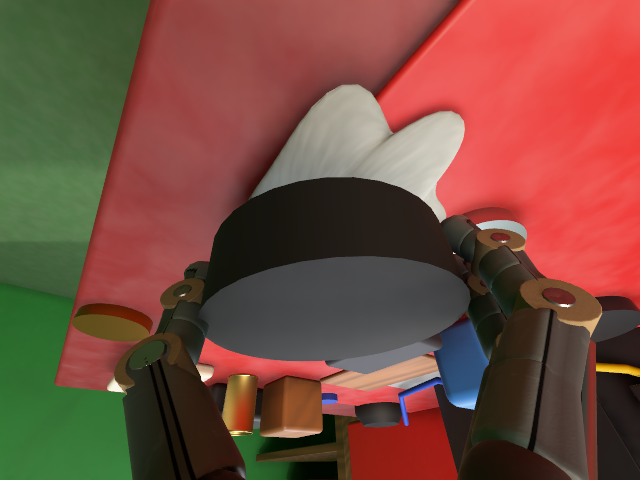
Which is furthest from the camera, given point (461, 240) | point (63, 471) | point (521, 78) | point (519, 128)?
point (63, 471)

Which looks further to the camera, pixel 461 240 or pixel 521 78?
pixel 521 78

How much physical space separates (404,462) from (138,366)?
1.070 m

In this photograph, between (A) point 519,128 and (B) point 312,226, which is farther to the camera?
(A) point 519,128

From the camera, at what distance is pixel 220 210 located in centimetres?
22.1

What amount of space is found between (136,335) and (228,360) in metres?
0.149

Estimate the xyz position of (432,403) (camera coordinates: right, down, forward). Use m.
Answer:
(0.324, 0.471, 0.796)

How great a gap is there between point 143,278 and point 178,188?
0.142 meters

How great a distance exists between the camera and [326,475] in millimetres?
2088

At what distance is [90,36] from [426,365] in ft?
3.625

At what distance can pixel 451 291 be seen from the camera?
3.51 inches

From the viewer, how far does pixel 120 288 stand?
0.995 ft

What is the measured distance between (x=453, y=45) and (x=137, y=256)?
0.953 ft

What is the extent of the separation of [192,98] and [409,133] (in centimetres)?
12.4

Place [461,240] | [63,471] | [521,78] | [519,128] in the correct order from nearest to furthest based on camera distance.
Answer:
[461,240]
[521,78]
[519,128]
[63,471]

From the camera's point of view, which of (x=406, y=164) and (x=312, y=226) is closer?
(x=312, y=226)

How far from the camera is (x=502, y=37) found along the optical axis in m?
0.128

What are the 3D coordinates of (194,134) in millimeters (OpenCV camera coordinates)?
(-78, -66, 172)

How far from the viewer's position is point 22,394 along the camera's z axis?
137.7 centimetres

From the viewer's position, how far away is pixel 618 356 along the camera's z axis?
406mm

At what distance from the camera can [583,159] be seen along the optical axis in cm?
18.1

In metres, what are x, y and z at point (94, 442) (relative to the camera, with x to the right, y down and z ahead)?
(-1.177, 1.057, 1.442)

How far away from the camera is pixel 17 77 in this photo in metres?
0.782
